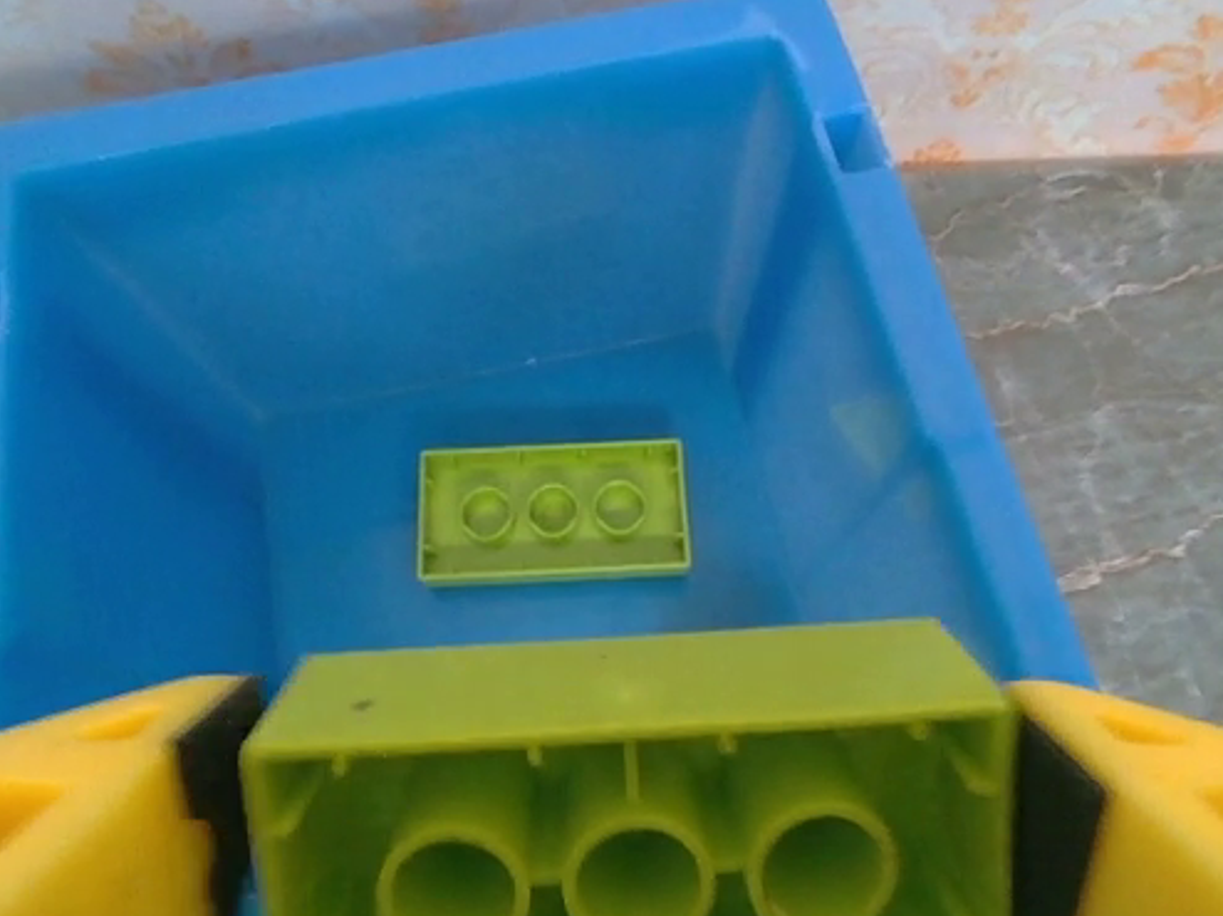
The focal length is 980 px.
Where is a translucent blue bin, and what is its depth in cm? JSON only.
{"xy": [219, 303], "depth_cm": 20.4}
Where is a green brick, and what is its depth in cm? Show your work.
Position in the image: (763, 790)
Opposite edges: (246, 789), (1008, 789)
Span in pixels = 1008 - 246 = 762 px
Actual span: about 6.2 cm
Depth = focal length * actual span / span in pixels = 980 * 6.2 / 762 = 8.0 cm
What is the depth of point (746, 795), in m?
0.081
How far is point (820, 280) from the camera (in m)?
0.173
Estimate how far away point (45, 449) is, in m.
0.153
